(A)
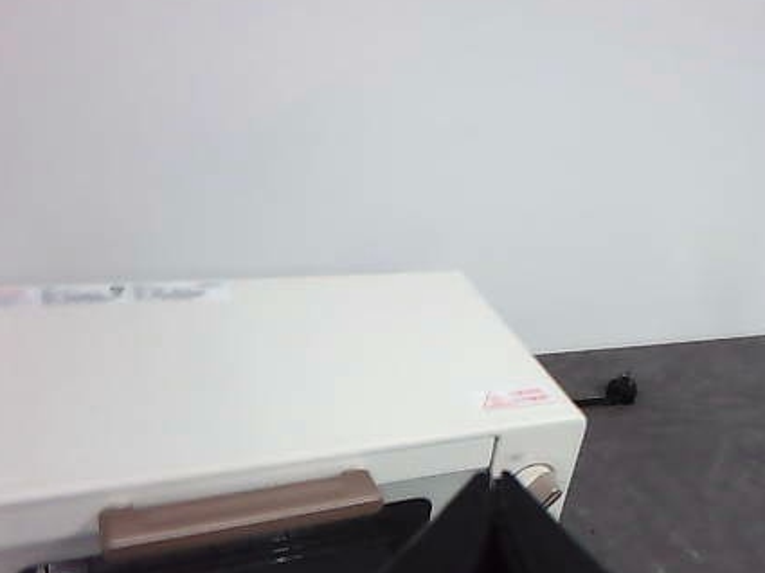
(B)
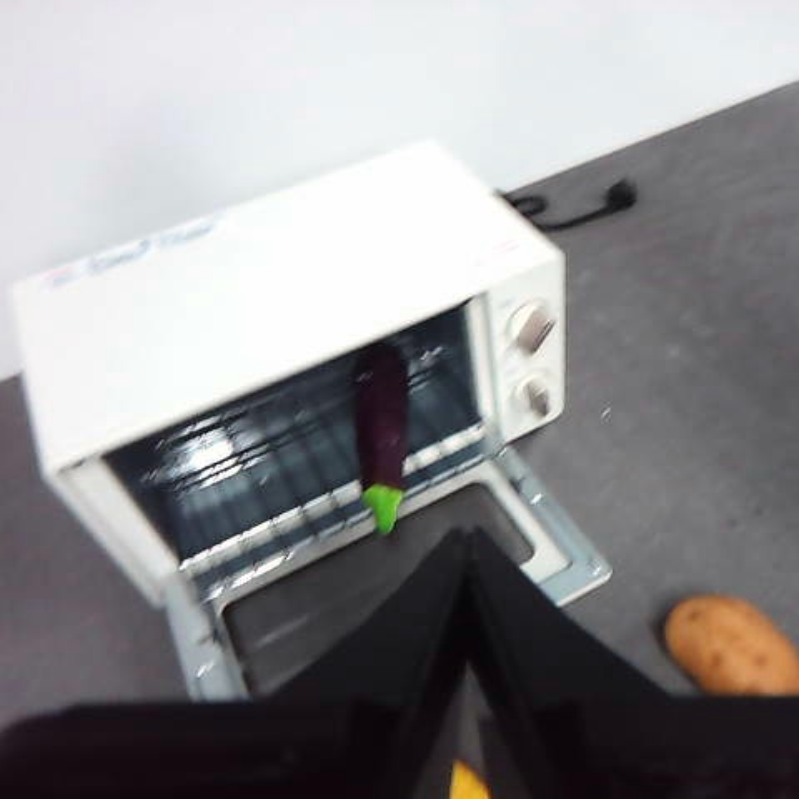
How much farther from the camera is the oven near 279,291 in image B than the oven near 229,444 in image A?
0.103 m
